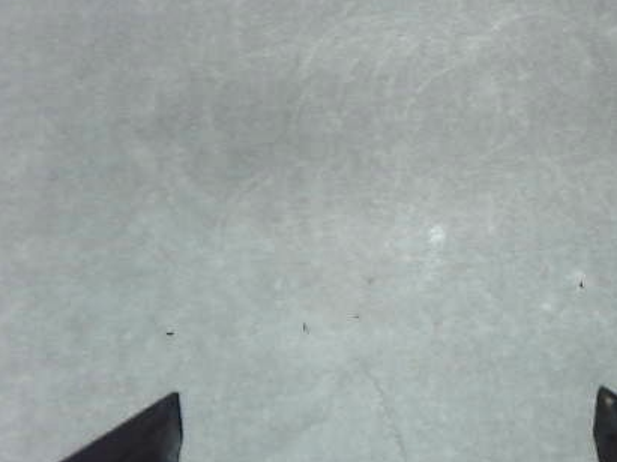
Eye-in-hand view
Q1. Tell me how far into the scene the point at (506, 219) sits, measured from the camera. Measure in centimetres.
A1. The camera is 35.5 cm from the point at (506, 219).

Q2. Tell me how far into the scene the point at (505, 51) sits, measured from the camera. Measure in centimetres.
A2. The camera is 36.5 cm from the point at (505, 51).

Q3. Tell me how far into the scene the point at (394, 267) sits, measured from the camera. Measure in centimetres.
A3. The camera is 36.2 cm from the point at (394, 267).

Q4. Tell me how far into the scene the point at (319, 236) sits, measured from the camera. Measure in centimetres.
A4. The camera is 37.1 cm from the point at (319, 236).

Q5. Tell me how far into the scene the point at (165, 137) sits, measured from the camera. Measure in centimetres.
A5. The camera is 39.3 cm from the point at (165, 137).

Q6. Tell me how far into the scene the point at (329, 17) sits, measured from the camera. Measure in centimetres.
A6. The camera is 38.5 cm from the point at (329, 17).

